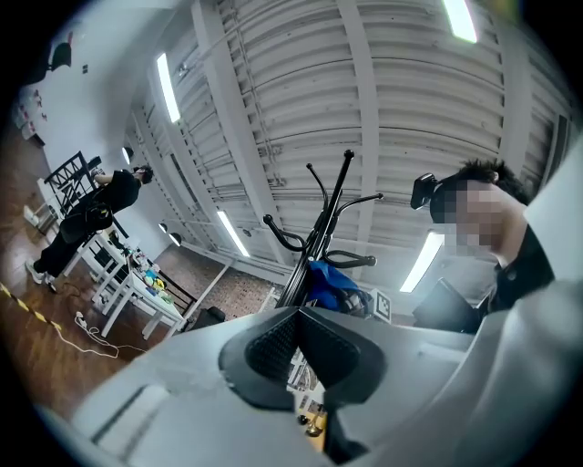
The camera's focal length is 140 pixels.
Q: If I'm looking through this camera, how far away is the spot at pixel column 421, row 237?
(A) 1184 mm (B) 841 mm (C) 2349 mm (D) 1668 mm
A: (D)
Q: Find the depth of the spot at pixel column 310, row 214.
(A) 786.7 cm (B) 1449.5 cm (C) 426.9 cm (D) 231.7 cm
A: (D)
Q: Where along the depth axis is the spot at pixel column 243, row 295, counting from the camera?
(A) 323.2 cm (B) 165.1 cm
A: (A)
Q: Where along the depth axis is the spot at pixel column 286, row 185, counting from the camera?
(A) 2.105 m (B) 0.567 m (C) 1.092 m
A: (A)
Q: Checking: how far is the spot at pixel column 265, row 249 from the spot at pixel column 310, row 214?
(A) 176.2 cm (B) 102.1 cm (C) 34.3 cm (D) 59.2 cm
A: (A)
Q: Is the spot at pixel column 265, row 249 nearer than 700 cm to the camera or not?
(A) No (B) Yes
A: (B)
